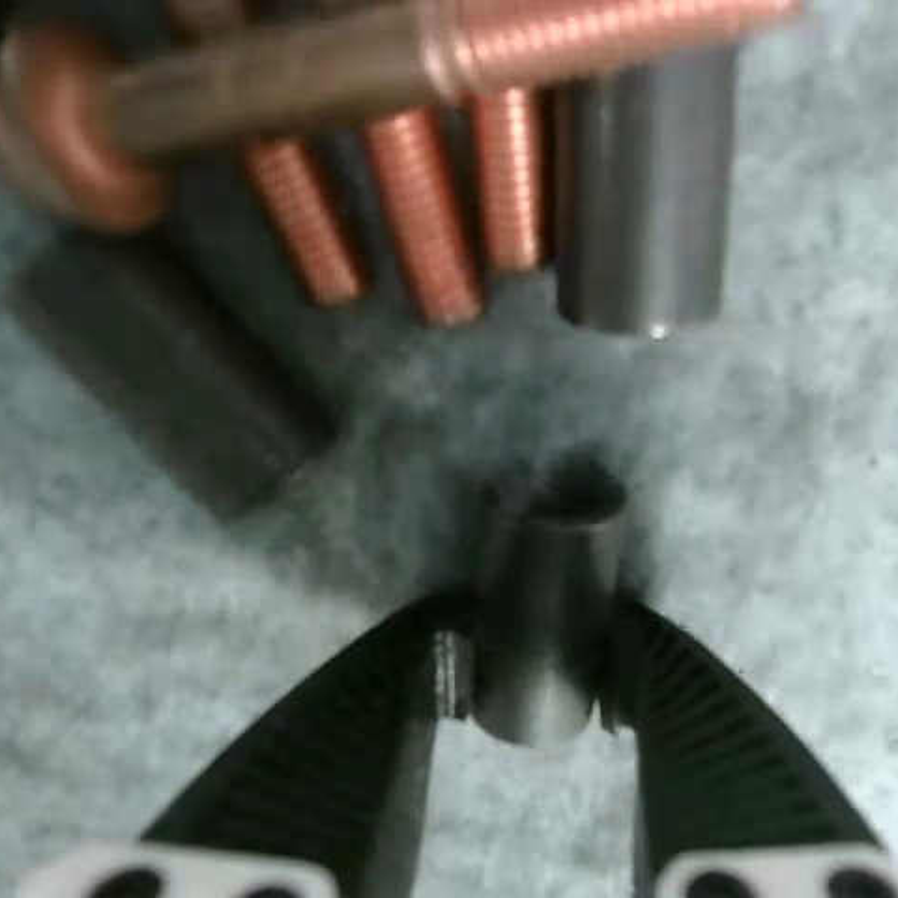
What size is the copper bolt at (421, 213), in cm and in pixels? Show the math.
Physical size ≈ 2.2 cm
Edge pixels: (397, 115), (450, 324)
Size in the image = √((450 − 397)² + (324 − 115)²) = 216 px
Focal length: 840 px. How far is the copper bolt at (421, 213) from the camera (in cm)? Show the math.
Distance = focal length × physical size / size in the image = 840 × 2.2 / 216 = 8.6 cm
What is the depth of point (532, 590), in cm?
10.6
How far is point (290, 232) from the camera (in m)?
0.091
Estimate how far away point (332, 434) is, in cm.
10.6
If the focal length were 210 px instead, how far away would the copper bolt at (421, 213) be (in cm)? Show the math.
Distance = focal length × physical size / size in the image = 210 × 2.2 / 216 = 2.1 cm
